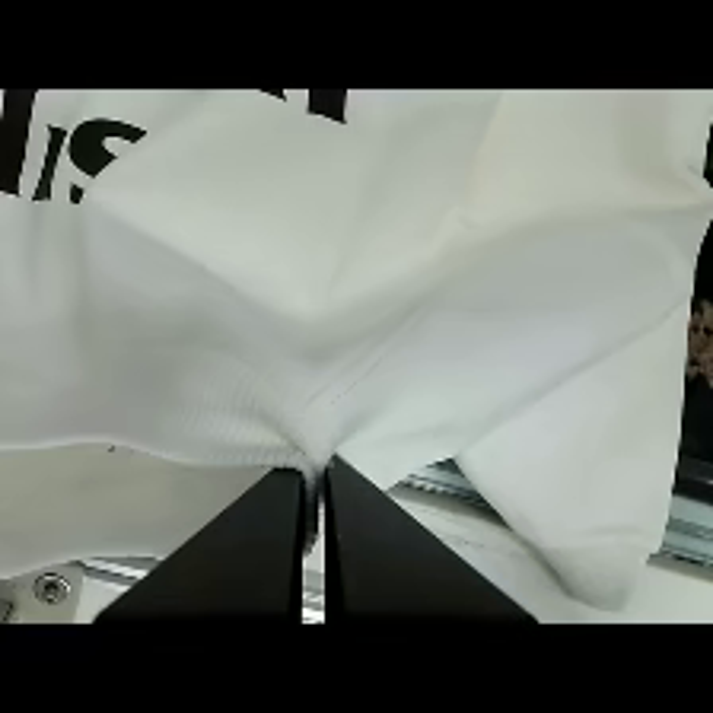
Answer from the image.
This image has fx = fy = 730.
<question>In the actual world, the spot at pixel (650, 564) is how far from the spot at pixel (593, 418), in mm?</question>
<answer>Roughly 113 mm.</answer>
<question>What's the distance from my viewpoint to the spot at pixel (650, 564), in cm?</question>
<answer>Roughly 44.1 cm.</answer>
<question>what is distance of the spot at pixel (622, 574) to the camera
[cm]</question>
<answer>Roughly 42.8 cm.</answer>
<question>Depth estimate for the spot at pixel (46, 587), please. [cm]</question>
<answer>Roughly 44.4 cm.</answer>
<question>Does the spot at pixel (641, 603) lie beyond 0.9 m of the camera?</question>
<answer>Nope.</answer>
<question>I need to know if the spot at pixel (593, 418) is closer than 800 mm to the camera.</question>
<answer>Yep.</answer>
